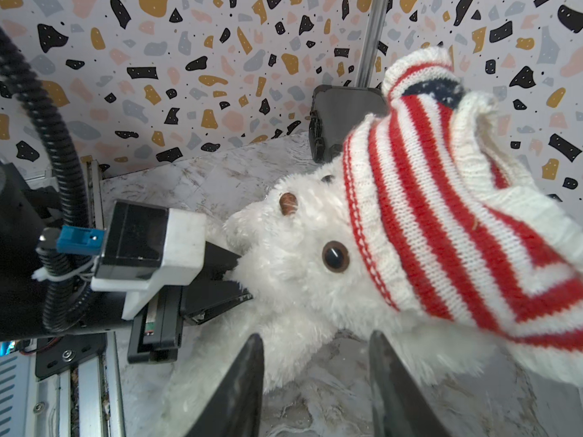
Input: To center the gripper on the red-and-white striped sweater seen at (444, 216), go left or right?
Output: right
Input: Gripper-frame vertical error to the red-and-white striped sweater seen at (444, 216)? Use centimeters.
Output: up: 2.2 cm
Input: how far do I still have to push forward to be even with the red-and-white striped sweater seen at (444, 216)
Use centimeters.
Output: 4.1 cm
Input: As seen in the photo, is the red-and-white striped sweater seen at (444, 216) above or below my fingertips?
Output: above
